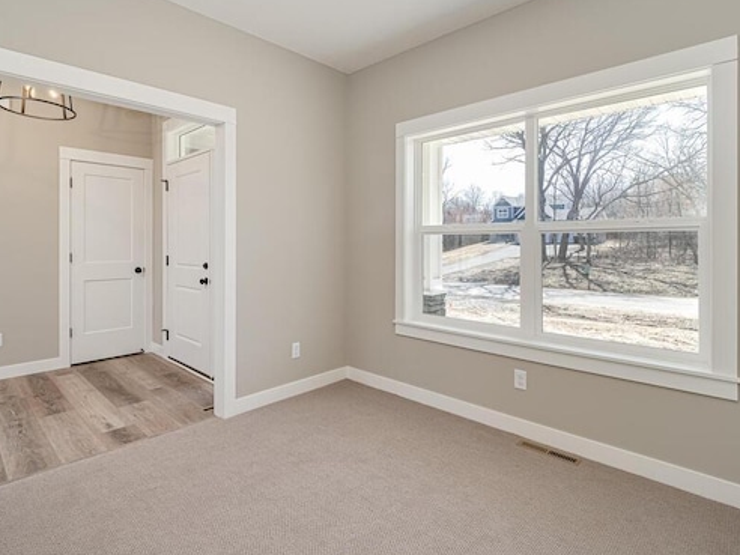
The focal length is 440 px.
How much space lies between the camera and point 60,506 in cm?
205

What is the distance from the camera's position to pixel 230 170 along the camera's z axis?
305 centimetres

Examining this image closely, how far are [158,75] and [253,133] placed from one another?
77 cm

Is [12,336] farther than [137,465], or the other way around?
[12,336]

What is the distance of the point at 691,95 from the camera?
7.80 ft

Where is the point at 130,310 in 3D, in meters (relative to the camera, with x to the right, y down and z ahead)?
(-2.66, 0.36, 4.64)

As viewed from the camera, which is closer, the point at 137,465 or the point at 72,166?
the point at 137,465

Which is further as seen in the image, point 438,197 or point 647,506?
point 438,197

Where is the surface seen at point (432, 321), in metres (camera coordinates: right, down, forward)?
(0.48, 0.33, 3.57)

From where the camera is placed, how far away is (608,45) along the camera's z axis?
249 cm

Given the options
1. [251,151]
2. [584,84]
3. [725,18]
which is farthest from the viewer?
[251,151]

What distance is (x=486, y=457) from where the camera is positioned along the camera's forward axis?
271 cm

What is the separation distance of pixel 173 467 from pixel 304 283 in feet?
5.52

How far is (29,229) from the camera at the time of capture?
382 cm

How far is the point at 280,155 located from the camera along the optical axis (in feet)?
11.1

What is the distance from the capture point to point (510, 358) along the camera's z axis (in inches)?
120

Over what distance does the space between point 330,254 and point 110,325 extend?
258 centimetres

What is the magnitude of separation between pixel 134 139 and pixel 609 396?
4.88 metres

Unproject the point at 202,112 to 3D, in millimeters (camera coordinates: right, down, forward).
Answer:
(-1154, -1137, 2826)

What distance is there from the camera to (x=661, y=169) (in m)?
2.49

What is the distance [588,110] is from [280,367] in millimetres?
2807

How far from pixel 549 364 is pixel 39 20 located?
350cm

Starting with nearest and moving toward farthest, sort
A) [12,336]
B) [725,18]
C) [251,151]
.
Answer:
1. [725,18]
2. [251,151]
3. [12,336]
